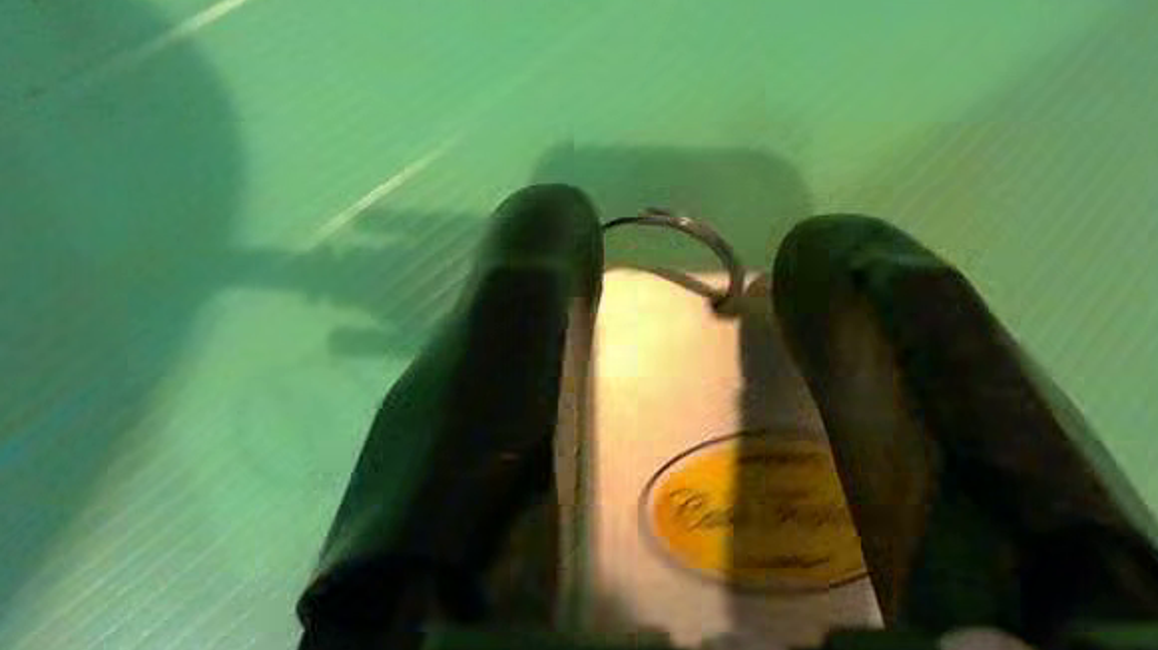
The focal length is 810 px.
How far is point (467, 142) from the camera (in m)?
0.143
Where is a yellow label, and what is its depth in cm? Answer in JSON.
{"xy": [750, 511], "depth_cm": 10.3}
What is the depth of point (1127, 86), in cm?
16.6
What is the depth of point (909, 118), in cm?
15.5
